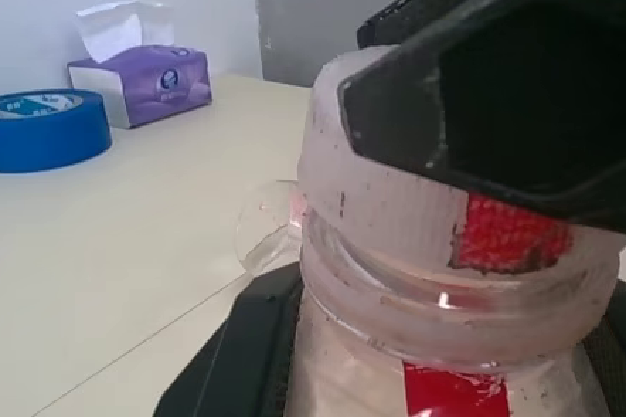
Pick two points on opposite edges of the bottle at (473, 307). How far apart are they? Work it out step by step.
Real size ~ 3.8 cm
Opposite edges: (301, 305), (604, 309)
Apparent size = sqrt((604 - 301)**2 + (309 - 305)**2) = 303 px
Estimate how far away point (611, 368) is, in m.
0.068
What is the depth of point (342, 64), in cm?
6.1
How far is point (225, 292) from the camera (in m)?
0.318
